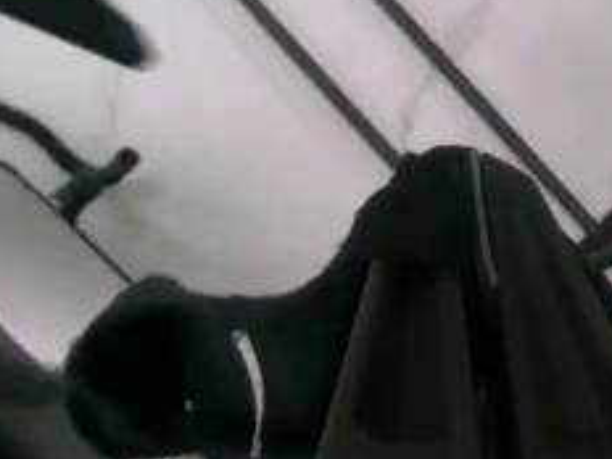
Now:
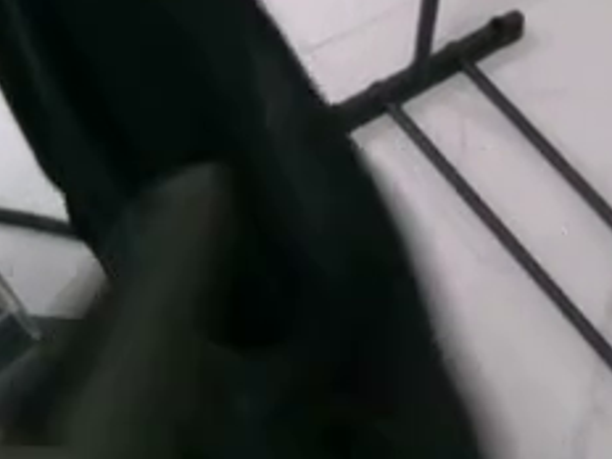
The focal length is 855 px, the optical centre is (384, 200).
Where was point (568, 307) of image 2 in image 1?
[361, 121]
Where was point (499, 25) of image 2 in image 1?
out of view
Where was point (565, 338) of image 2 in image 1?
[359, 156]
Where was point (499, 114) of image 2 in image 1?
out of view
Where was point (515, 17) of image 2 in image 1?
out of view
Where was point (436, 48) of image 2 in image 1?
out of view
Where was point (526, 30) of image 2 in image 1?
out of view
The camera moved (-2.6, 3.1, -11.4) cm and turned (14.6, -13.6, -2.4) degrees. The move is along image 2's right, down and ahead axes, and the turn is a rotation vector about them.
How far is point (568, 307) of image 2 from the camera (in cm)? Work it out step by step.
Same point in image 1: (361, 121)
Lens distortion: small
Without the rotation = (361, 121) rotated by (-14.6, 13.6, 2.4) degrees = (567, 346)
Parallax in y = 346 - 307 = 39 px
Pixels from centre = 346 - 200 = 146 px
Depth = (focal length * move down - pixels from centre * move ahead) / parallax = (855 * 3.1 - 146 * (-11.4)) / 39 = (2650.5 - (-1664.4)) / 39 = 4314.9 / 39 = 110.6 cm
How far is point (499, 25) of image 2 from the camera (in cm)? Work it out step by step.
Same point in image 1: out of view, so can't triangulate
Depth ~ 131.3 cm
